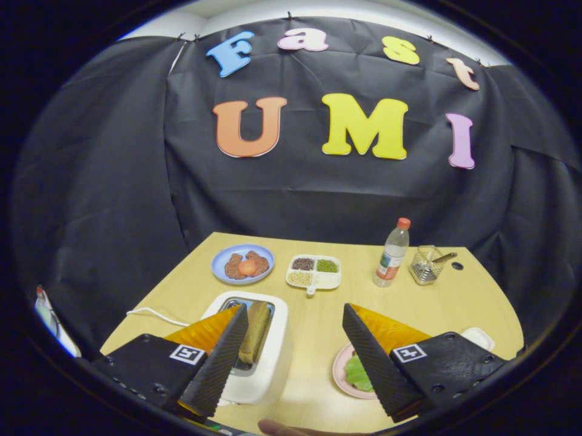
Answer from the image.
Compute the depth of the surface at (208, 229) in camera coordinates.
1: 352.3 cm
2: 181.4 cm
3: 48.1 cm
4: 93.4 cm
4
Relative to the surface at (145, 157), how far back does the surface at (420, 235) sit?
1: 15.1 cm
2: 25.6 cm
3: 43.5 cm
1
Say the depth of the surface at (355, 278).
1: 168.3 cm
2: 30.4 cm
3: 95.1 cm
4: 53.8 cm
4
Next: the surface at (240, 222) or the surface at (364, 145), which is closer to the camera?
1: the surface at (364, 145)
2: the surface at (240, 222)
1
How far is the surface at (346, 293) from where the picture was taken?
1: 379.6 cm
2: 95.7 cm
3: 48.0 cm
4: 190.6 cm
3
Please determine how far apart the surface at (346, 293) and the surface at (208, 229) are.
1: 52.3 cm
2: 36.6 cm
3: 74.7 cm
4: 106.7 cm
3
